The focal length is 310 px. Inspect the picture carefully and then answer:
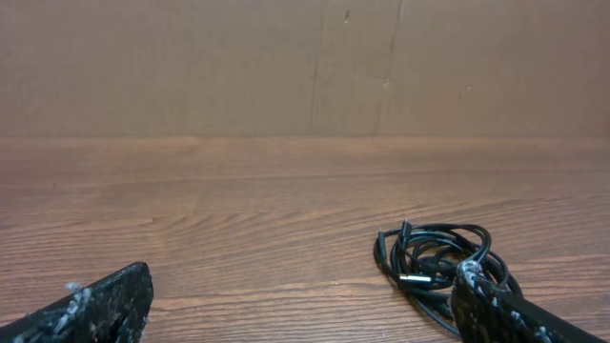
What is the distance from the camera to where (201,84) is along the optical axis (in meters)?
0.555

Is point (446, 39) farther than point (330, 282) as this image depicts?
Yes

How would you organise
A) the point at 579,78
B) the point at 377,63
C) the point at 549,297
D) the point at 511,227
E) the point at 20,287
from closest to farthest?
the point at 20,287 < the point at 549,297 < the point at 511,227 < the point at 377,63 < the point at 579,78

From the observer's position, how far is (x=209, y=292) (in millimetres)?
288

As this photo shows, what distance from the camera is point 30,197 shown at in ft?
1.279

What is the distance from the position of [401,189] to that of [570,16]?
54.1 centimetres

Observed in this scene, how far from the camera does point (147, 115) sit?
0.561 meters

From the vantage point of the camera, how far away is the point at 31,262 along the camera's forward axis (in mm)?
302

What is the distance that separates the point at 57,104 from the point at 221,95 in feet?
0.898

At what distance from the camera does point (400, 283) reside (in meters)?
0.305

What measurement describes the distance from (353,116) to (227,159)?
10.85 inches

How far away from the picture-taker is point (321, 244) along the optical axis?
35.8 centimetres

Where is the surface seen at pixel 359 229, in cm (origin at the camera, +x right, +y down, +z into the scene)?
(6.7, 7.1, 38.8)

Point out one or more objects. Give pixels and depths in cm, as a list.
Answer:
- brown cardboard wall (286, 66): 56.9 cm

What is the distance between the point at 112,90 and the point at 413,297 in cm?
56.0

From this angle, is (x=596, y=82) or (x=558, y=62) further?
(x=596, y=82)

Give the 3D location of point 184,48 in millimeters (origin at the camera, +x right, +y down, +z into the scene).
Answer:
(-206, -210, 522)

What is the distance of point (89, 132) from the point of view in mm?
555
